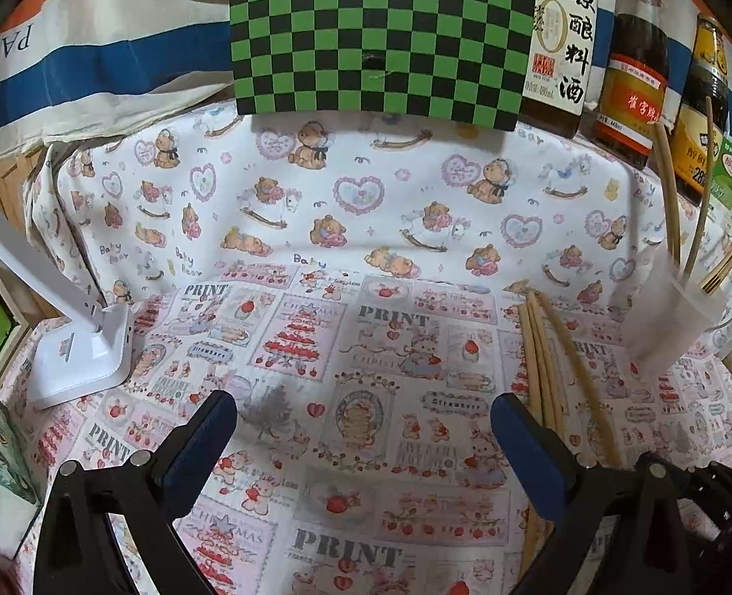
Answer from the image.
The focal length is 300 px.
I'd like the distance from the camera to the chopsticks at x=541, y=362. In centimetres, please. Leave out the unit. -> 19.6
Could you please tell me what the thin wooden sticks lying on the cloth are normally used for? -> They look like chopsticks, which are normally used for picking up food.
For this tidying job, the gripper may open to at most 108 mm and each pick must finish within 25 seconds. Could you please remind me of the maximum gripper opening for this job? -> The gripper may open to at most 108 mm.
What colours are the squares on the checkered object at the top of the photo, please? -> Green and black
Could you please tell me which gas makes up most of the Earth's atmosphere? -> Nitrogen makes up most of the Earth's atmosphere.
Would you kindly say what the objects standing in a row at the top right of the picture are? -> They are bottles with printed labels.
